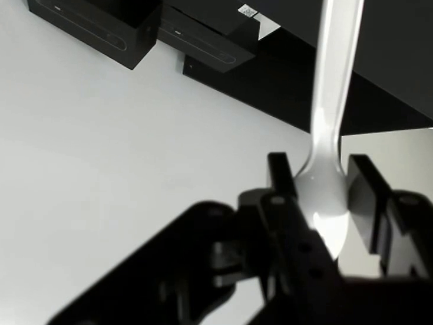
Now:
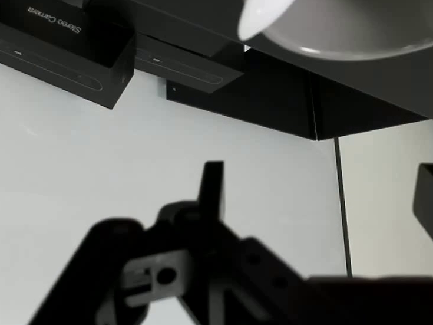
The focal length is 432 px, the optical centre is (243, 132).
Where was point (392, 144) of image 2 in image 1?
[394, 156]
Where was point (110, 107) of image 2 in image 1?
[131, 68]
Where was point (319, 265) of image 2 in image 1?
hidden
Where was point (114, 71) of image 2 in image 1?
[139, 33]
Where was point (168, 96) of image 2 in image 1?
[184, 71]
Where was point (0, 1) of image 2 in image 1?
out of view
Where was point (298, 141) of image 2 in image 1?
[302, 136]
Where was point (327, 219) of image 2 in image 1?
hidden
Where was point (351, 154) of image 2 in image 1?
hidden
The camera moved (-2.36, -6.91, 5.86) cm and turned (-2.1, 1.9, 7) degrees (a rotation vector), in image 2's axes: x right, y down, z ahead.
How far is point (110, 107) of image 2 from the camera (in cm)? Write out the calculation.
Match in image 1: (131, 68)
Lens distortion: small
Without the rotation = (131, 68) rotated by (2.1, -1.9, -7) degrees = (107, 66)
Shift in y = 66 - 107 = -41 px
Pixels from centre = 66 - 132 = -66 px
Depth = (focal length · move down - pixels from centre · move ahead) / shift = (432 · (-6.91) - (-66) · 5.86) / (-41) = (-2985.12 - (-386.76)) / (-41) = -2598.36 / (-41) = 63.4 cm
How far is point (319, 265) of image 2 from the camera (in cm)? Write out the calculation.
Match in image 1: hidden, so can't triangulate
Estimated depth ≈ 101.5 cm
